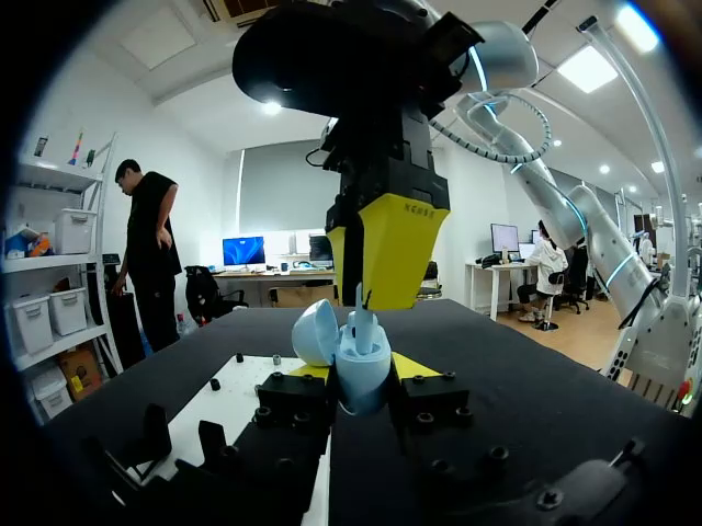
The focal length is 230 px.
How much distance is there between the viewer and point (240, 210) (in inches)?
109.07

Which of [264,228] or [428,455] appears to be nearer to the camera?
[428,455]

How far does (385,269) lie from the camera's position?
0.245ft

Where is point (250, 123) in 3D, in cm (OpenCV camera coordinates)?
(-128.9, -167.1, 206.3)

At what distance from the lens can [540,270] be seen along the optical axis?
1854 mm

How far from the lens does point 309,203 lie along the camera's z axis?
2.809 metres

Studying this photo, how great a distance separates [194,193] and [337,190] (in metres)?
1.817

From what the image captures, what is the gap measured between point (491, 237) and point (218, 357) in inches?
111.24

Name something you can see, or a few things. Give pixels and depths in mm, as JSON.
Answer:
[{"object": "earbud", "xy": [362, 320], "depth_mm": 91}]

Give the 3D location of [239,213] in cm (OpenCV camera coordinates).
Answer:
(-166.4, -74.1, 277.0)

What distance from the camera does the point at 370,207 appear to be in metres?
0.075

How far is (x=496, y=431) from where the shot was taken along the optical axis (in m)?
0.138

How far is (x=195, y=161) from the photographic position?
2039 mm

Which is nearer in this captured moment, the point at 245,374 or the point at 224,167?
the point at 245,374

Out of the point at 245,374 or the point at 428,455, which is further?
the point at 245,374

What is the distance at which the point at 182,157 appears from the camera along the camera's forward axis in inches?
70.51

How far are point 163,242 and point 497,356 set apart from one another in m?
1.424

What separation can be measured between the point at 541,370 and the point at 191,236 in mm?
2953
